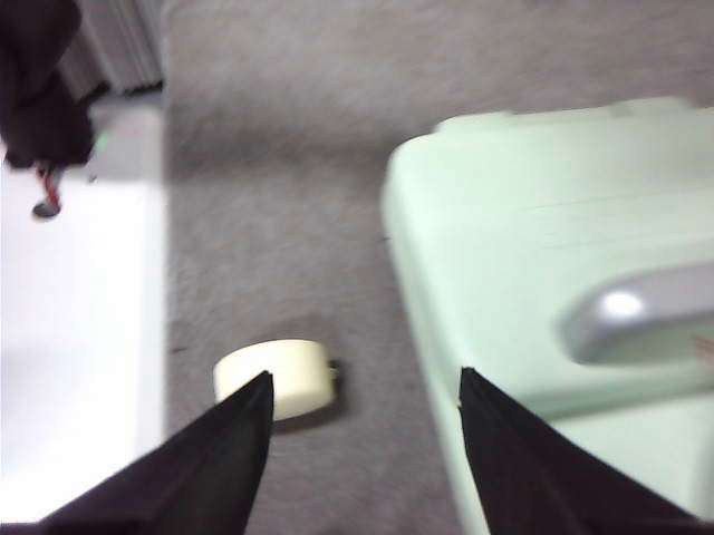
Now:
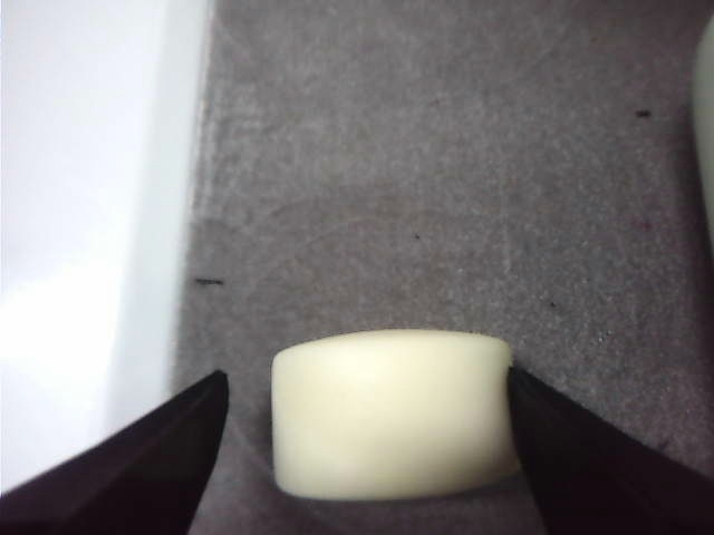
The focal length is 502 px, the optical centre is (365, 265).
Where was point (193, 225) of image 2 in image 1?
[168, 325]
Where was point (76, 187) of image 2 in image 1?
[107, 316]
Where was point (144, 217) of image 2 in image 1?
[143, 325]
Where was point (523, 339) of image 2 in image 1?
[336, 348]
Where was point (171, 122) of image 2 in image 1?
[153, 278]
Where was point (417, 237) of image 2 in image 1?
[282, 312]
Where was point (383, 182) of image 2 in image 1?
[262, 289]
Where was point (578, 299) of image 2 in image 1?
[360, 326]
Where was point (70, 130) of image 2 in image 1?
[102, 290]
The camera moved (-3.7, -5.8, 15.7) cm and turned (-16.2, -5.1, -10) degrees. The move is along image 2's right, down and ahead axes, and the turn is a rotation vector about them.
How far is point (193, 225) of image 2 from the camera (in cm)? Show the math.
Same point in image 1: (168, 325)
Lens distortion: small
Without the rotation = (168, 325) rotated by (16.2, 5.1, 10) degrees = (220, 152)
Parallax in y = 152 - 225 = -73 px
Pixels from centre = 152 - 265 = -113 px
Depth = (focal length * move down - pixels from centre * move ahead) / parallax = (502 * (-5.8) - (-113) * 15.7) / (-73) = (-2911.6 - (-1774.1)) / (-73) = -1137.5 / (-73) = 15.6 cm
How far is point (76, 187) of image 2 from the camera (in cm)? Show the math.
Same point in image 1: (107, 316)
Lens distortion: small
Without the rotation = (107, 316) rotated by (16.2, 5.1, 10) degrees = (163, 133)
Parallax in x = 163 - 76 = 87 px
Pixels from centre = 163 - 365 = -202 px
Depth = (focal length * move right - pixels from centre * move ahead) / parallax = (502 * (-3.7) - (-202) * 15.7) / 87 = (-1857.4 - (-3171.4)) / 87 = 1314 / 87 = 15.1 cm
